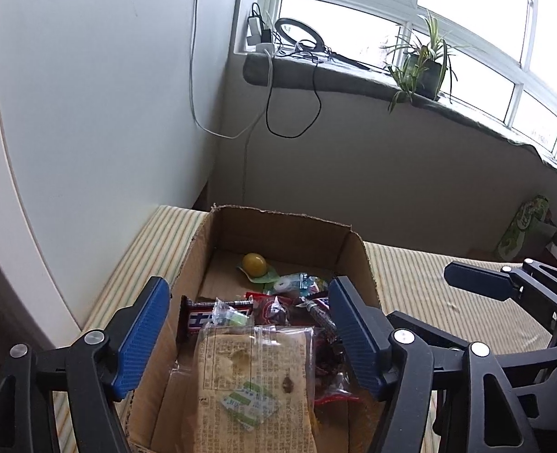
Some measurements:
Operator: In three-dimensional space, how far apart are point 281,222 and the bread package at 255,398?
Robot: Straight-line distance, point 281,222 to the bread package at 255,398: 0.194 meters.
Operator: What is the true 3D distance from point 66,50 to point 389,277?
Robot: Measured in 3D, the distance from point 66,50 to point 389,277 is 0.416 meters.
Operator: Which is the more faraway one, point 59,189 or point 181,341?
Robot: For point 59,189 versus point 181,341, the deeper object is point 181,341.
